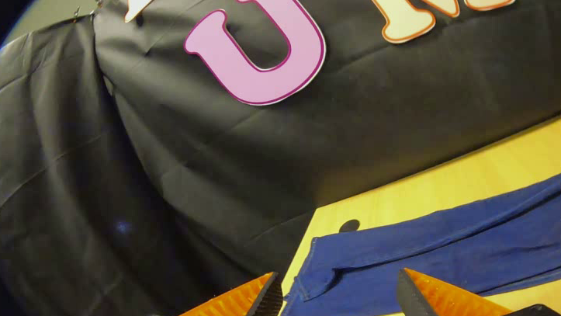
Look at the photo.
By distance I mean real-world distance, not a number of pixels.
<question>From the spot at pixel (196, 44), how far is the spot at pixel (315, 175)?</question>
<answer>~18.2 in</answer>
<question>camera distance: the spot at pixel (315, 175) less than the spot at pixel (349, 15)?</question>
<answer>no</answer>
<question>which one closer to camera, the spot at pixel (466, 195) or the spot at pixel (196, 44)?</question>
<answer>the spot at pixel (466, 195)</answer>
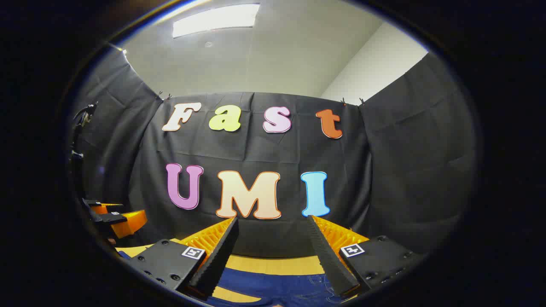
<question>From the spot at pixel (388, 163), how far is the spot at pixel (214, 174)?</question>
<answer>~42.0 in</answer>
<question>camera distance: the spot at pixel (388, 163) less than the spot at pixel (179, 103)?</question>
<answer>yes</answer>
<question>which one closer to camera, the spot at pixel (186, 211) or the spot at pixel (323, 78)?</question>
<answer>the spot at pixel (186, 211)</answer>
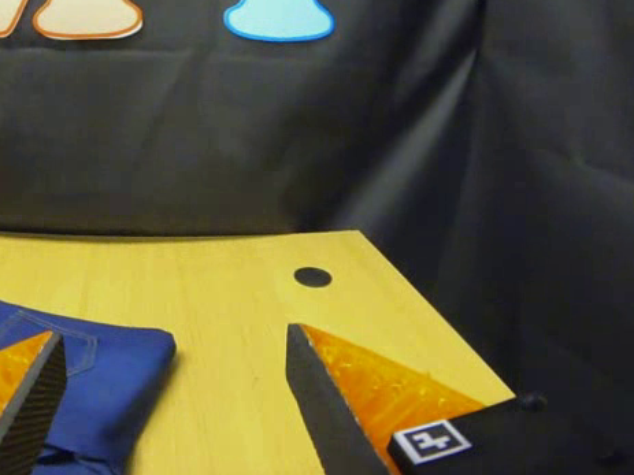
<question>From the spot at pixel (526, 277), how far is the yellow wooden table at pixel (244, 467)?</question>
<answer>~27.2 in</answer>
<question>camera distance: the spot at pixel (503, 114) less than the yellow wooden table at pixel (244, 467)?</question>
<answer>no</answer>
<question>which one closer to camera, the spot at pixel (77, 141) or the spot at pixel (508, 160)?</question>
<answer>the spot at pixel (77, 141)</answer>
